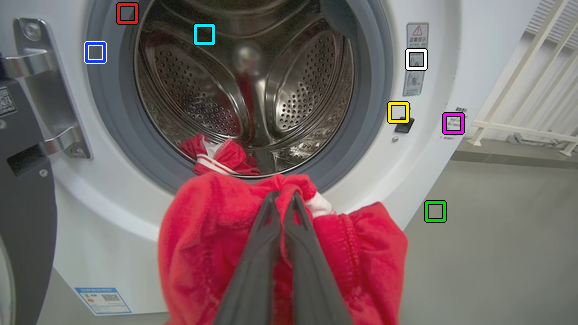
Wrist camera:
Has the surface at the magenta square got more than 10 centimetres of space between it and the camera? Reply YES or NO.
YES.
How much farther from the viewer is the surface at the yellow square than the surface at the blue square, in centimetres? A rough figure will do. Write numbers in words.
Nine centimetres.
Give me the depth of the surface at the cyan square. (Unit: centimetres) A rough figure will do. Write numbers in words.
Forty-six centimetres.
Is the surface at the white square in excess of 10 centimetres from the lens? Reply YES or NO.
YES.
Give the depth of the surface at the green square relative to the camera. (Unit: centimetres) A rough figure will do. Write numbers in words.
Eighty-eight centimetres.
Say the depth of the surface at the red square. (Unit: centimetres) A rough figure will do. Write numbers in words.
Eighteen centimetres.
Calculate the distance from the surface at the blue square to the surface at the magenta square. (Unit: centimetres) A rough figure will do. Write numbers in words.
Forty centimetres.
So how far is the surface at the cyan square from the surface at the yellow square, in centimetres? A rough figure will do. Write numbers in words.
Forty-two centimetres.
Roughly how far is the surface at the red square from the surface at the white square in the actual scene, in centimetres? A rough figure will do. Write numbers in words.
Twenty-nine centimetres.
